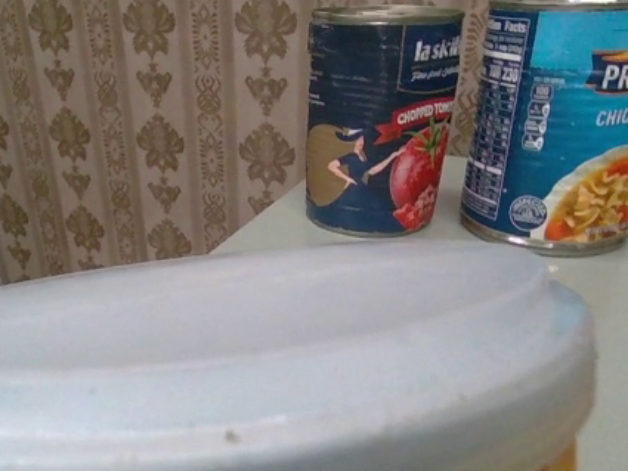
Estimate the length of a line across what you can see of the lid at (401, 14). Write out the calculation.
True span ≈ 6.9 cm
Edges: (314, 14), (463, 14)
Span in pixels = 463 - 314 = 149 px
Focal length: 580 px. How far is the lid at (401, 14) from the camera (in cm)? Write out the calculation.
Depth = focal length * true span / span in pixels = 580 * 6.9 / 149 = 26.9 cm
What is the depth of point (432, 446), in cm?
4.7
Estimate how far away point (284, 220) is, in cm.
32.9
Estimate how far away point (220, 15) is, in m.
0.600
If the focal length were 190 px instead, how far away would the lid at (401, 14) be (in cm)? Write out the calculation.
Depth = focal length * true span / span in pixels = 190 * 6.9 / 149 = 8.8 cm
